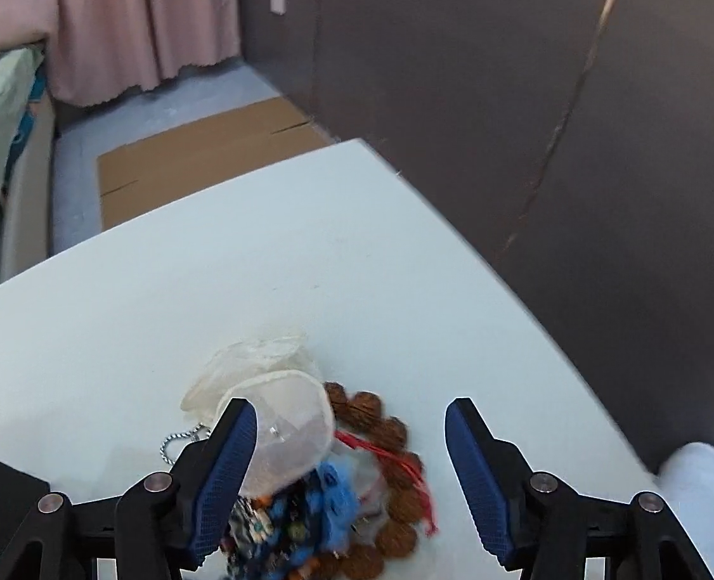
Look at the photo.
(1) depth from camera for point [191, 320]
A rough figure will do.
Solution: 21 cm
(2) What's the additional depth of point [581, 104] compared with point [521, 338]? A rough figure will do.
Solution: 21 cm
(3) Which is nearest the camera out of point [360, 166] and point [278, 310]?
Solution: Point [278, 310]
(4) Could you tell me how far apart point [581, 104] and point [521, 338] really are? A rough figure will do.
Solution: 41 cm
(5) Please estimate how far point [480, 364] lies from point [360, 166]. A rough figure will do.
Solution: 18 cm
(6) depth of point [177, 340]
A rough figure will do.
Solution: 20 cm
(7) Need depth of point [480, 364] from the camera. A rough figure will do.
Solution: 21 cm
